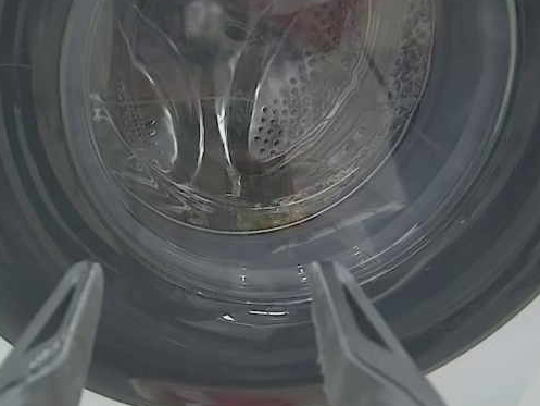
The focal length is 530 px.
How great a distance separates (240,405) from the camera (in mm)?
412

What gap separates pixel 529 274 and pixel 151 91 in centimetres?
31.2

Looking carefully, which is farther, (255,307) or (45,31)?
(255,307)

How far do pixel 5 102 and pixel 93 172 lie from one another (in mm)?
76

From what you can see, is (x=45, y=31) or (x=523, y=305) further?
(x=523, y=305)

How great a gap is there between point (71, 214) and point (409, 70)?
0.259 meters

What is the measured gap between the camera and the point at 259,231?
43.2 centimetres

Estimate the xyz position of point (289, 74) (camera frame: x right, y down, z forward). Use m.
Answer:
(0.013, -0.089, 0.391)

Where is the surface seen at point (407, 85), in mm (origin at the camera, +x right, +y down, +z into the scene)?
(99, -84, 414)

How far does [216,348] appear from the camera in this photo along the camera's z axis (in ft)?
1.317

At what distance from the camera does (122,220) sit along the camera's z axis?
373 mm

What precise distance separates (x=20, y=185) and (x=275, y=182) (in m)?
0.193

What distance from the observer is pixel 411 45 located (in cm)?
39.8

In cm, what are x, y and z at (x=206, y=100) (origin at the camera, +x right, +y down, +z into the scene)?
(-4.4, -7.1, 38.2)

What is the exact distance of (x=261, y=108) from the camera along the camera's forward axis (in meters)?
0.398

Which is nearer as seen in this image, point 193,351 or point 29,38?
point 29,38

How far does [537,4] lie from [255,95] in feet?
0.594

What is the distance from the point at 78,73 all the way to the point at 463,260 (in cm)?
30.7

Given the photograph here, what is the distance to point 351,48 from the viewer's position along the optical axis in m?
0.393

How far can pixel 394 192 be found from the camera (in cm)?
44.2

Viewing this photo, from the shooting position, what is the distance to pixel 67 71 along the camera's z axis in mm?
306
